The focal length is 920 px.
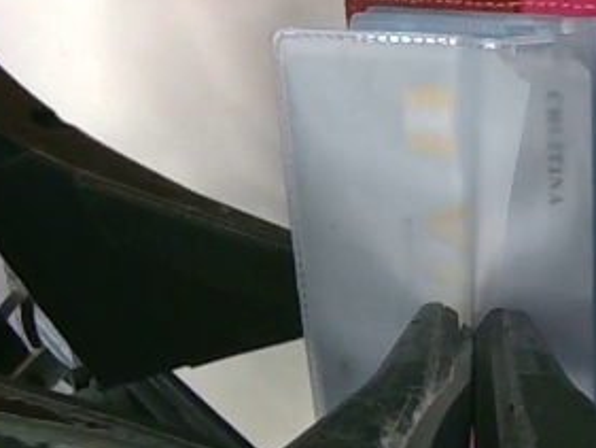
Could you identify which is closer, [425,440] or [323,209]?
[425,440]

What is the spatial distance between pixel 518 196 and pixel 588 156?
0.041 ft

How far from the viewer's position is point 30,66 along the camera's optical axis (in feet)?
1.692

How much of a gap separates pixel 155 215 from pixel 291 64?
0.204 ft

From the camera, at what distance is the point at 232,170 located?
0.987 ft

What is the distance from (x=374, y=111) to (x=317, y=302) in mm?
37

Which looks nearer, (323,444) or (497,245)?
(323,444)

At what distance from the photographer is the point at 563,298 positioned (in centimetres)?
14.3

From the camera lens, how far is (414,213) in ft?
0.488

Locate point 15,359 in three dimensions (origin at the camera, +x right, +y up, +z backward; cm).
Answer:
(-6.4, -3.2, -23.1)

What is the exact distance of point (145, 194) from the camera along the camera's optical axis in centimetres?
20.6

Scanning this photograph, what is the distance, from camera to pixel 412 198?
0.149m

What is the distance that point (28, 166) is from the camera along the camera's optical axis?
21.1 cm

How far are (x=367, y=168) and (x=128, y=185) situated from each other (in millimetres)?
73

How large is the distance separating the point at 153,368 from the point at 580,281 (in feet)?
0.393

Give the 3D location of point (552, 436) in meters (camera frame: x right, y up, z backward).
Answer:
(0.025, -0.021, -0.086)

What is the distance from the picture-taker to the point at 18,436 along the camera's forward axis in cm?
15.7

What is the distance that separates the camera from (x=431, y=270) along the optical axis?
0.492ft

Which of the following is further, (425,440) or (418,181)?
(418,181)

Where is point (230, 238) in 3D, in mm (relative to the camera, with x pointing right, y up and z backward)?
(-13, -3, -201)

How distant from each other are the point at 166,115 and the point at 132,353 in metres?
0.133
